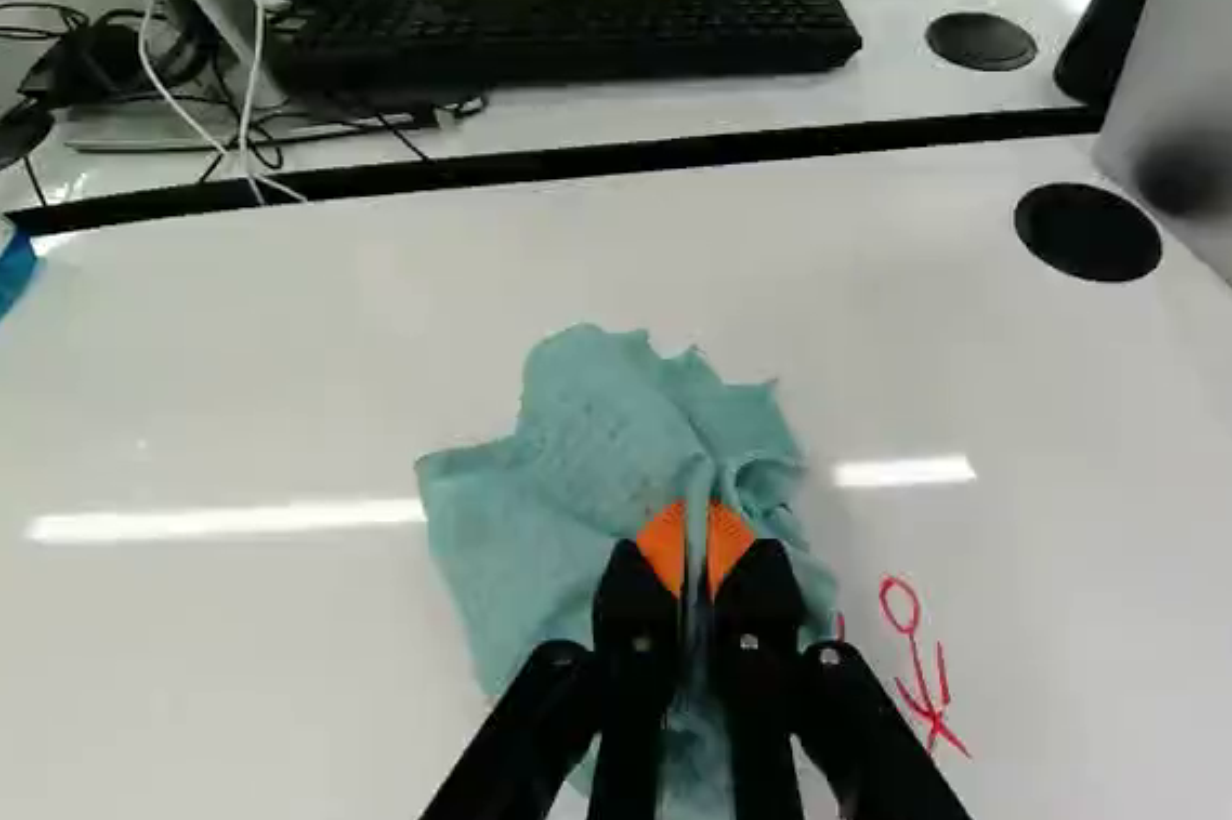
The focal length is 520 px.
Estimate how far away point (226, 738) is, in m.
0.207
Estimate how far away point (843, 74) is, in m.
0.408
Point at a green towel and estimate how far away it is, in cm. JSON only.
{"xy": [520, 541], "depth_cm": 20.2}
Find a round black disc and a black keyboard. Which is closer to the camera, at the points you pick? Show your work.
Round black disc: at (971, 40), depth ≈ 42.4 cm
Black keyboard: at (442, 40), depth ≈ 38.3 cm
Compare the depths: 38.3 < 42.4
Answer: black keyboard
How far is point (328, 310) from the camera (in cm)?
31.4
